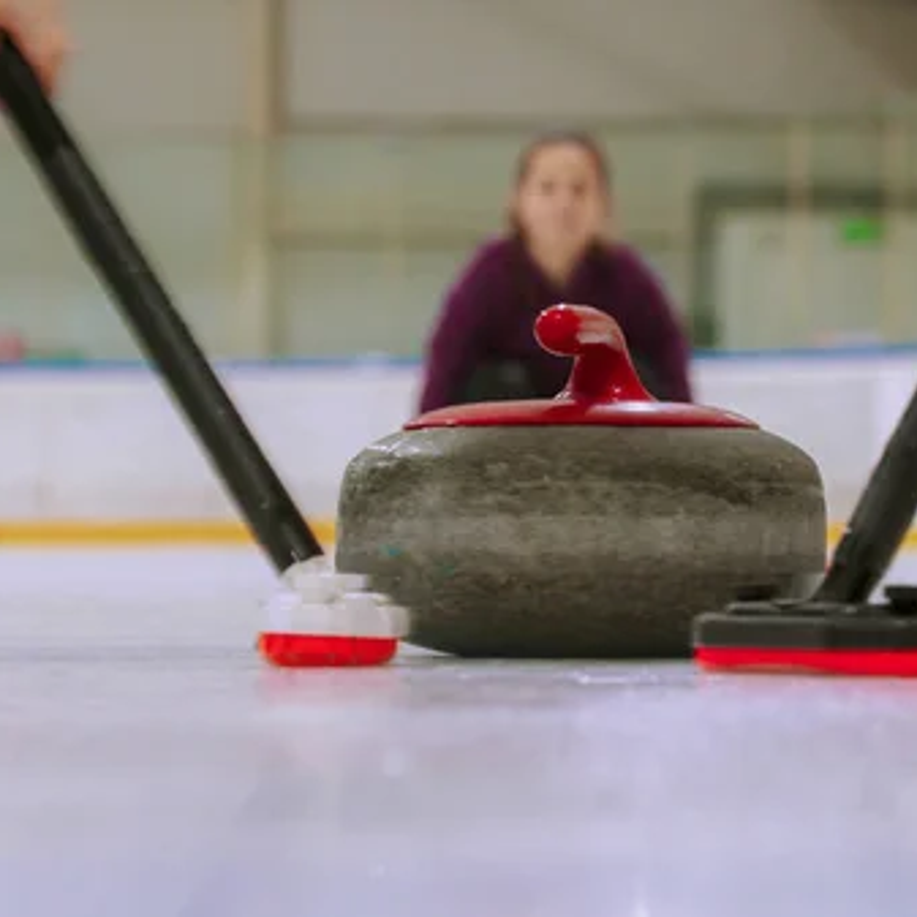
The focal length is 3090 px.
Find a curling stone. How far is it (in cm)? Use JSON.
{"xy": [578, 512], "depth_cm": 189.3}
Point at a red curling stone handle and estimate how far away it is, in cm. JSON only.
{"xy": [591, 355], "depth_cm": 195.9}
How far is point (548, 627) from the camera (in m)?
1.929
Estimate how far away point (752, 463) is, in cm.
191.9
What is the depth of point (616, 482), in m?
1.891
